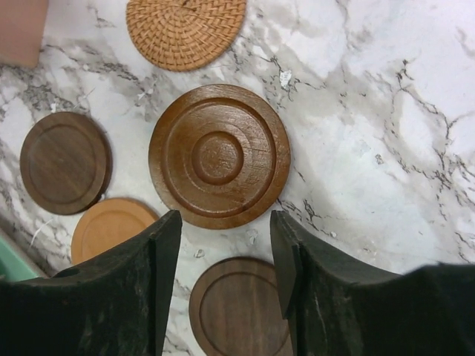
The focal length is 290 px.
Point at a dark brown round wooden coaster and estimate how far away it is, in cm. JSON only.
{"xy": [64, 157], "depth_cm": 25.1}
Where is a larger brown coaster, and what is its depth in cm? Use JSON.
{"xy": [220, 150], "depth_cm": 22.3}
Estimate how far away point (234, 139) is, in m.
0.220
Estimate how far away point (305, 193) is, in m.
0.217
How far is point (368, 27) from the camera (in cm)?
20.8
